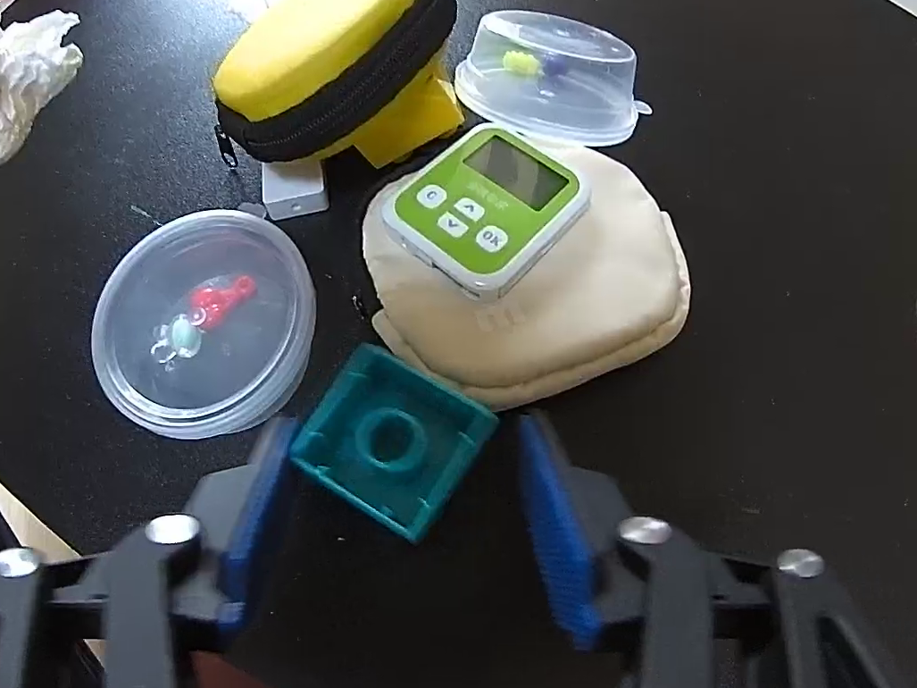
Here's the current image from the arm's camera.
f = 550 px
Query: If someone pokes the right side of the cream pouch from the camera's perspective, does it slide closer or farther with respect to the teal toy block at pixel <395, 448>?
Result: closer
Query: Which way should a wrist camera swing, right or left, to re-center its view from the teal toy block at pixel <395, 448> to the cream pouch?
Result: right
